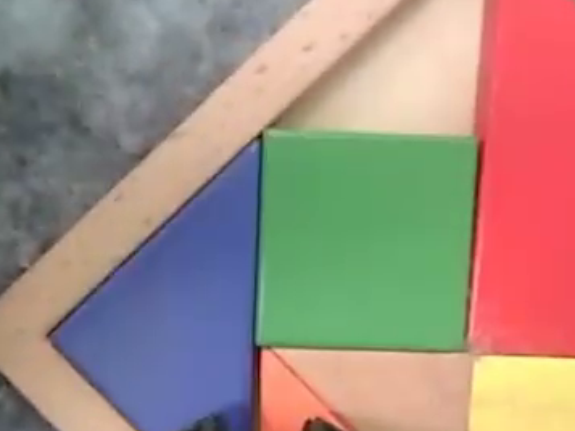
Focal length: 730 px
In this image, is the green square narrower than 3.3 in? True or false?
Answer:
True
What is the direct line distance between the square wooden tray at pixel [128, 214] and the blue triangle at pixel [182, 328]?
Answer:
It comes to 0.9 in.
